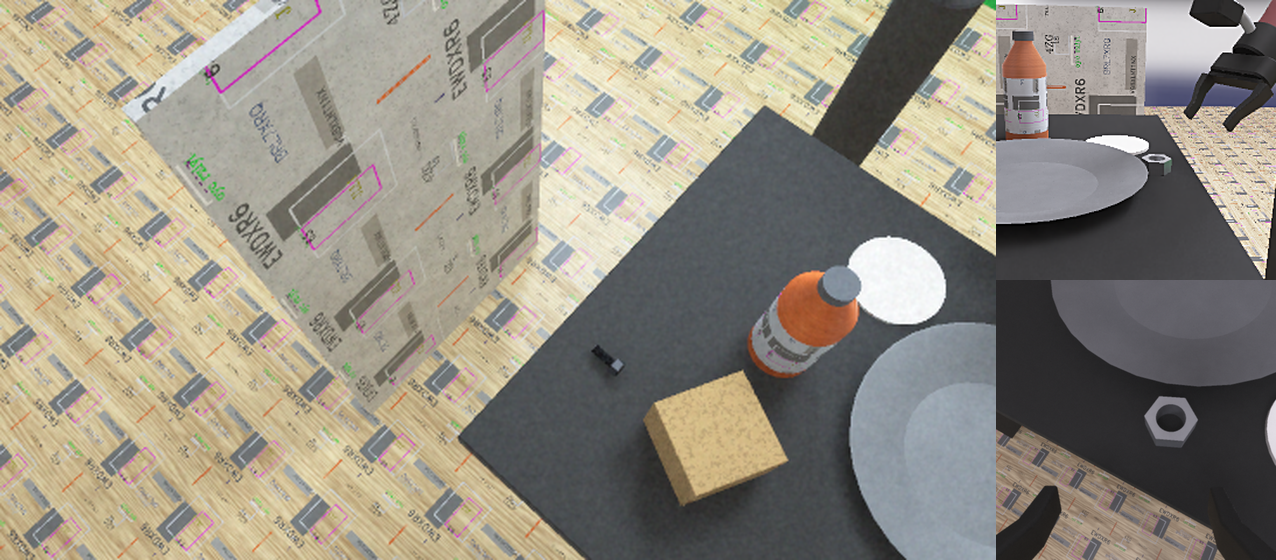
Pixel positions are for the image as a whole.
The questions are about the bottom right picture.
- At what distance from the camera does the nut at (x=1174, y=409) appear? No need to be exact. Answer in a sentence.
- Seen from the camera, the nut at (x=1174, y=409) lies at a depth of 18 cm.
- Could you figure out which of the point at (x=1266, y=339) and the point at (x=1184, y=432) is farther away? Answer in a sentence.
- Of the point at (x=1266, y=339) and the point at (x=1184, y=432), the more distant from the viewpoint is the point at (x=1266, y=339).
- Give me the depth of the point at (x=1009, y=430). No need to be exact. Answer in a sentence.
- Along the camera's viewing axis, the point at (x=1009, y=430) is 108 cm out.
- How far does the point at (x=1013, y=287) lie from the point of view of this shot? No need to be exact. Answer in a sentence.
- The depth of the point at (x=1013, y=287) is 26 cm.
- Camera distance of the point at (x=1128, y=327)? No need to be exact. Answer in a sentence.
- As far as I can tell, the point at (x=1128, y=327) is 22 cm from the camera.
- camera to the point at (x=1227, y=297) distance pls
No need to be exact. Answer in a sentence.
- The depth of the point at (x=1227, y=297) is 23 cm.
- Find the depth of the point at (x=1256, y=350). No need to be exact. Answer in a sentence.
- The image puts the point at (x=1256, y=350) at a depth of 19 cm.
